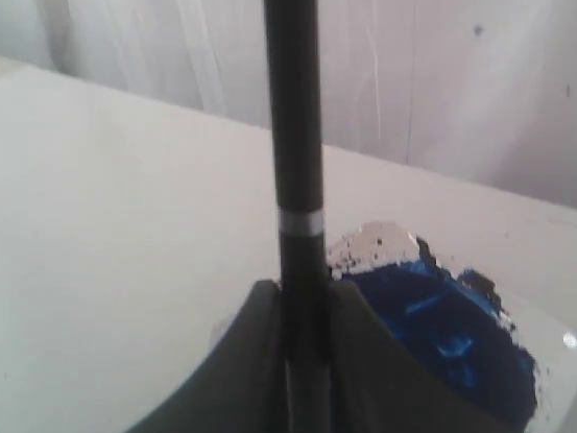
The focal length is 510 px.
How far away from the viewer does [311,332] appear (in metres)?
0.108

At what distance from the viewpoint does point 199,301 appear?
518 mm

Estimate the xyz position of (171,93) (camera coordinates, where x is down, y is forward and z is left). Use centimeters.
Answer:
(-24.5, 101.2, 23.2)

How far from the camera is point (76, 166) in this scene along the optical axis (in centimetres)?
74.3

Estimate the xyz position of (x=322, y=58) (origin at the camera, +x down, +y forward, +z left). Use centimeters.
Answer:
(-23.2, 74.3, -5.1)

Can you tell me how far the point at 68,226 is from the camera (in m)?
0.630

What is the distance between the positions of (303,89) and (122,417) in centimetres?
40.6

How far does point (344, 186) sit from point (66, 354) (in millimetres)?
371

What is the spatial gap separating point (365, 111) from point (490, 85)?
0.187 m

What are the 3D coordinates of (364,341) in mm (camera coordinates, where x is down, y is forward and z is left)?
(21, 89, -13)

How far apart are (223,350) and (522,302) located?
18.27 inches

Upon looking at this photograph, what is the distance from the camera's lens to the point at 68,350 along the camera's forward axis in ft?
1.588

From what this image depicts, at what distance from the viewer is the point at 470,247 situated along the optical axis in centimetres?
56.0

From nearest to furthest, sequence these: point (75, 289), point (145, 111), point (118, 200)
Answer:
1. point (75, 289)
2. point (118, 200)
3. point (145, 111)

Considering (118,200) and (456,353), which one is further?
(118,200)

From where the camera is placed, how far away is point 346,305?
10.3 cm

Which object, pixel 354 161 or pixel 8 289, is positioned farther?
pixel 354 161

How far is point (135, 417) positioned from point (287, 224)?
0.381 m

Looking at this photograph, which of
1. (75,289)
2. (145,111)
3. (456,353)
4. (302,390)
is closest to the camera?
(302,390)

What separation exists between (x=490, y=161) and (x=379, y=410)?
66.1cm

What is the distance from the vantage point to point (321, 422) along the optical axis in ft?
0.376

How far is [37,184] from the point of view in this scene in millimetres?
712
